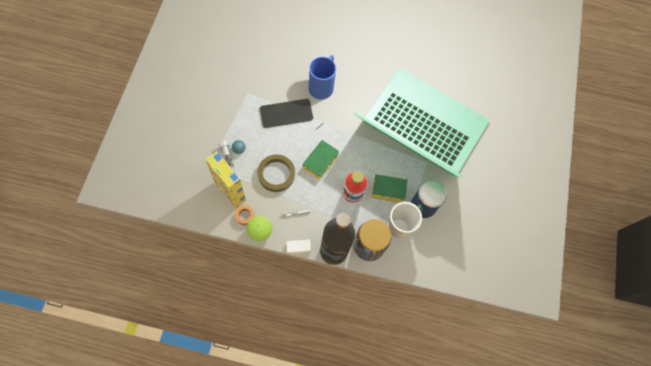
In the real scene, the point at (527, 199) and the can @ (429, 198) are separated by 0.3 m, point to point.
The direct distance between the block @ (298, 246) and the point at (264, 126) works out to 0.4 m.
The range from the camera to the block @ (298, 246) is 1.4 m.
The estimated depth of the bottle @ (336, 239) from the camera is 1.2 m.
